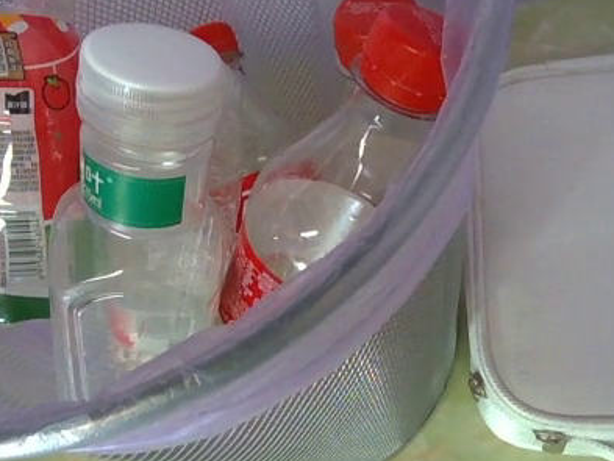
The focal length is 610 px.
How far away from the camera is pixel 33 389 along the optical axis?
0.239 m

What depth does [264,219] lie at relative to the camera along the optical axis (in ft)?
0.690

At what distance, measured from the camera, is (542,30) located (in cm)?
50.8

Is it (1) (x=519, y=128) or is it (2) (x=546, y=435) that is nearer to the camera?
(2) (x=546, y=435)

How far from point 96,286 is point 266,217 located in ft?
0.199

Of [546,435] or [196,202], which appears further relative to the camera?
[546,435]

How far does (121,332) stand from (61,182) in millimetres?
84

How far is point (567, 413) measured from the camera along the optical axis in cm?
27.4

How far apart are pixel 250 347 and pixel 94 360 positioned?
0.099 metres

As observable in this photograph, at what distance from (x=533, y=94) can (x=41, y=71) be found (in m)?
0.270

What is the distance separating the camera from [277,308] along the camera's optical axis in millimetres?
130

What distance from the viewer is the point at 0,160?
0.244 meters

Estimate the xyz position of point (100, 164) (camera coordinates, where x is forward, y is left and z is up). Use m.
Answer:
(0.182, 0.061, 0.019)

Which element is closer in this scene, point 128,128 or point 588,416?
point 128,128

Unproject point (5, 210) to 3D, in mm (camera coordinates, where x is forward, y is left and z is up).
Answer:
(248, 122, 8)

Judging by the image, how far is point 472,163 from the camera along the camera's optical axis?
153 millimetres

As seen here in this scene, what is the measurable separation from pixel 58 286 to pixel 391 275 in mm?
123

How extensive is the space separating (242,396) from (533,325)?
0.203m

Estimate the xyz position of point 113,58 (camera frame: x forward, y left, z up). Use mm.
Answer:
(170, 53, 46)

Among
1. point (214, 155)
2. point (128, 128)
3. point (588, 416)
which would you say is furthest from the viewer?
point (588, 416)

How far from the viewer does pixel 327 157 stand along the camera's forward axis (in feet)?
0.651

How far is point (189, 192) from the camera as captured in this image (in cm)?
19.4

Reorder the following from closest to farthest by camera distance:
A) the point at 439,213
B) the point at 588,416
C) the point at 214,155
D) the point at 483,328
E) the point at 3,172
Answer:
the point at 439,213 < the point at 214,155 < the point at 3,172 < the point at 588,416 < the point at 483,328
